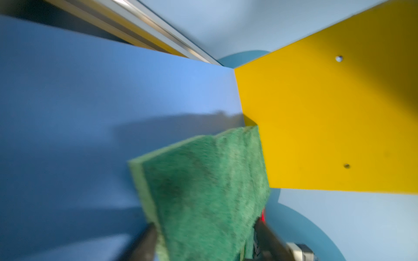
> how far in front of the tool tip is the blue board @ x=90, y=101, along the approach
About 1.7 cm
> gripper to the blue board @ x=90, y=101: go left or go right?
Left
